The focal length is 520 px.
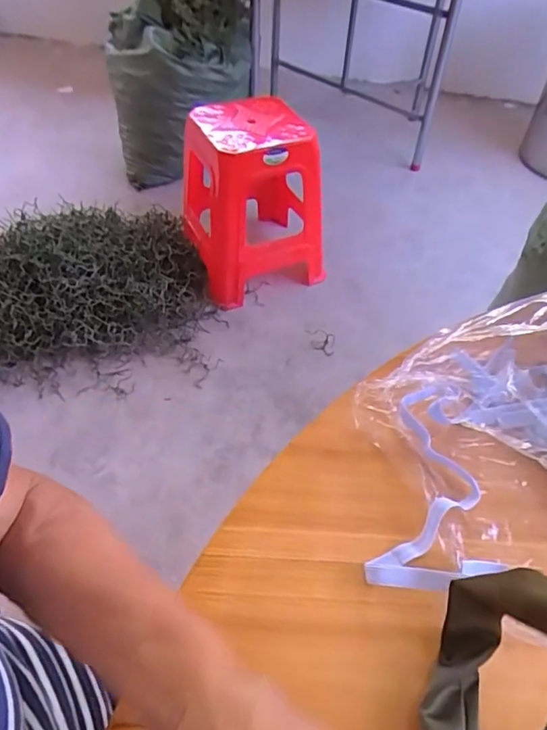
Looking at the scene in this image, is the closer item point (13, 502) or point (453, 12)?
point (13, 502)

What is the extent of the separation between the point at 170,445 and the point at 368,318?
658 millimetres

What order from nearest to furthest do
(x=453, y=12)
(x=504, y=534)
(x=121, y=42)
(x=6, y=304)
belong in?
(x=504, y=534), (x=6, y=304), (x=121, y=42), (x=453, y=12)

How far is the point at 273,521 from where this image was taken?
35.6cm

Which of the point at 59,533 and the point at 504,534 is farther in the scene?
the point at 504,534

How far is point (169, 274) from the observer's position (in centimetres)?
158.1

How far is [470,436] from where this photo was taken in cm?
40.4

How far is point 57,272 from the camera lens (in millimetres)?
1468

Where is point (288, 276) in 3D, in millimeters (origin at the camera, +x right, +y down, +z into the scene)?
(48, -279, 1637)

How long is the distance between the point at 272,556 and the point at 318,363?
115.8 cm

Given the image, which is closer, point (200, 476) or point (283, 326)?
point (200, 476)

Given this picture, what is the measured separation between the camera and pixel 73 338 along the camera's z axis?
139.9 centimetres

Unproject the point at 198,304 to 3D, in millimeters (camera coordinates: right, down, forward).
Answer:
(-226, -181, 1564)

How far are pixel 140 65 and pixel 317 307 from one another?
120.2 centimetres

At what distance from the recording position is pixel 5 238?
4.961ft

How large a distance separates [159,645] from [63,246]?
4.861 ft

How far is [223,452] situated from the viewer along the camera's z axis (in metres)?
1.257

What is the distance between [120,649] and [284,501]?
0.154 m

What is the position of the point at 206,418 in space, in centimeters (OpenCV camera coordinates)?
(-17.0, 13.7, 133.2)

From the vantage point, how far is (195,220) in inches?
64.25

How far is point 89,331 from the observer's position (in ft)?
4.671

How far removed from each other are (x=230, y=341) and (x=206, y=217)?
1.542 ft

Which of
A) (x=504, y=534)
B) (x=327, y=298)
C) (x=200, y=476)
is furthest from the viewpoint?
(x=327, y=298)
